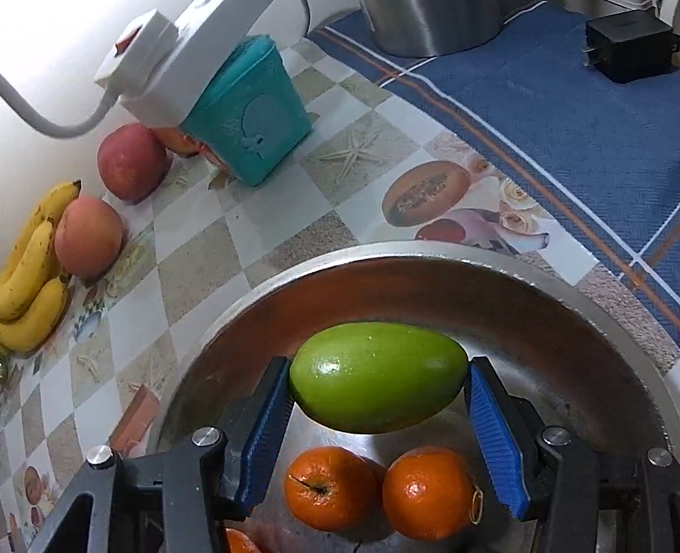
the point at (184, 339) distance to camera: 8.8 inches
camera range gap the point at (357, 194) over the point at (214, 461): 5.8 inches
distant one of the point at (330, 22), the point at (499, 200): the point at (330, 22)
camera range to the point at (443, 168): 8.1 inches
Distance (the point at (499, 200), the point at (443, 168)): 1.6 inches
